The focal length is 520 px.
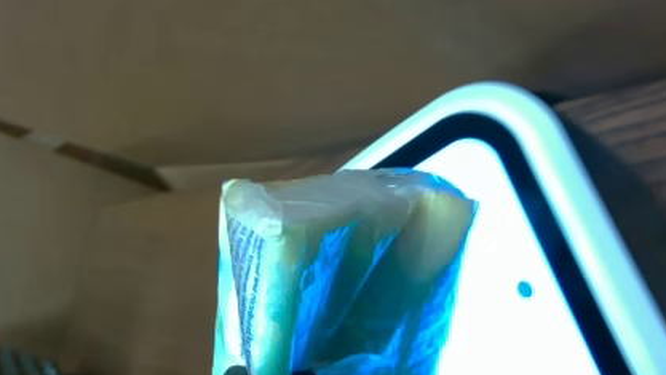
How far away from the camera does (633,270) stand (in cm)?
10.9

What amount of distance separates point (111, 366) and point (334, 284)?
1.744 feet

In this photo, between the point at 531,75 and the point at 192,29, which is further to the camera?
the point at 192,29

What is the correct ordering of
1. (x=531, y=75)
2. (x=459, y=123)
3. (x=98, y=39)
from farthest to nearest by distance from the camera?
(x=98, y=39) > (x=531, y=75) > (x=459, y=123)

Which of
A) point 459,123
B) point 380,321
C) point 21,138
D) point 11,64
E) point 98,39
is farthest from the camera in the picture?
point 21,138

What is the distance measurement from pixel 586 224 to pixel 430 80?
0.14 m

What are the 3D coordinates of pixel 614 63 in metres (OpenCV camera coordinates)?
(0.102, -0.045, 0.199)

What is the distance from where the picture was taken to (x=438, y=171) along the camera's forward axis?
141 mm

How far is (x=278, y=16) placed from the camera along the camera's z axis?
0.717 ft

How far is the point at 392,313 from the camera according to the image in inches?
4.07

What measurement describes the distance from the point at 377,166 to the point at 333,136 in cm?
20.0

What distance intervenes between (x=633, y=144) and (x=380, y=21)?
0.332 feet

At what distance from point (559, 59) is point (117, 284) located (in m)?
0.56

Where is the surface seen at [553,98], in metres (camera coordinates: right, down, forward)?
(0.093, -0.038, 0.230)

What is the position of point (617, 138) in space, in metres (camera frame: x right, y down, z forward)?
(0.103, -0.018, 0.198)

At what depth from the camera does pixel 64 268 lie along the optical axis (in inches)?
31.74

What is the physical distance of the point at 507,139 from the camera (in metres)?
0.13

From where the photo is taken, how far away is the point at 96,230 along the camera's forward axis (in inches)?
31.08

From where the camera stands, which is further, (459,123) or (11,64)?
(11,64)

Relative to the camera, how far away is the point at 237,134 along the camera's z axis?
0.42 m

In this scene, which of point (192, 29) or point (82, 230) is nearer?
point (192, 29)

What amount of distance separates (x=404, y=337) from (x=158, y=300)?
1.408 feet

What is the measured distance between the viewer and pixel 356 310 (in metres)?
0.10
